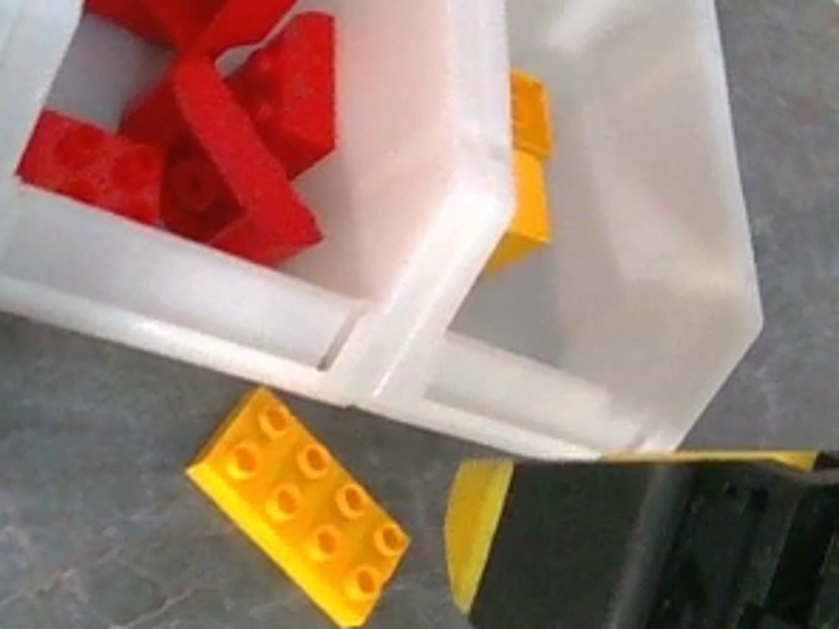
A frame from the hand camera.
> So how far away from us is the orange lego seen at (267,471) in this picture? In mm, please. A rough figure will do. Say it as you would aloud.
Two hundred ninety-nine millimetres.
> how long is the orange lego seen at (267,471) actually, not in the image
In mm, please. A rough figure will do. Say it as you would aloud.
Sixty-two millimetres.
